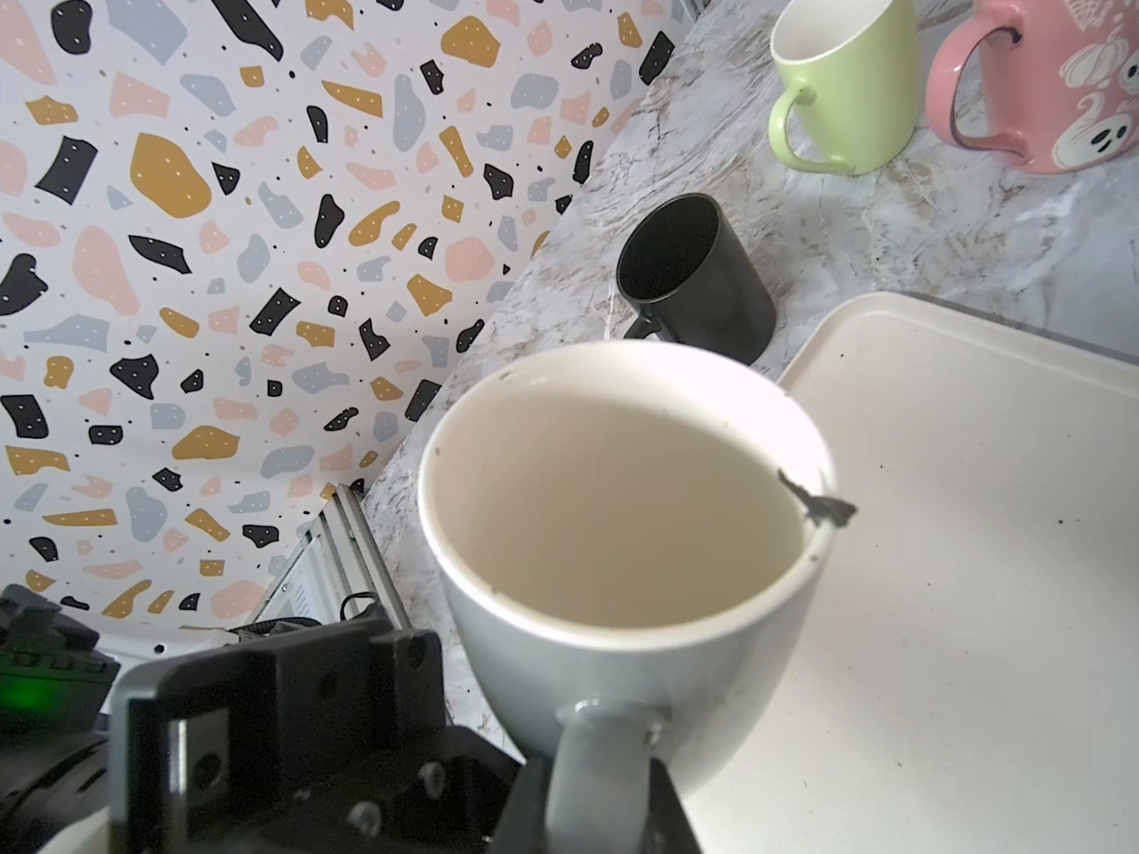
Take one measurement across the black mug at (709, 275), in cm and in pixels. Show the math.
Actual size ≈ 10.3 cm
Opposite edges: (620, 255), (766, 288)
Size in pixels = √((766 − 620)² + (288 − 255)²) = 150 px
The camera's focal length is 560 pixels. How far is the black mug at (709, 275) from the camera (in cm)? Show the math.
Distance from the camera = focal length × actual size / size in pixels = 560 × 10.3 / 150 = 38.5 cm
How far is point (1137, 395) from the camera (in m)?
0.268
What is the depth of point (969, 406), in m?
0.312
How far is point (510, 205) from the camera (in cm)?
69.5
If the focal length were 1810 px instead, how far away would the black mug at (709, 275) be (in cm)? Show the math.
Distance from the camera = focal length × actual size / size in pixels = 1810 × 10.3 / 150 = 124.3 cm
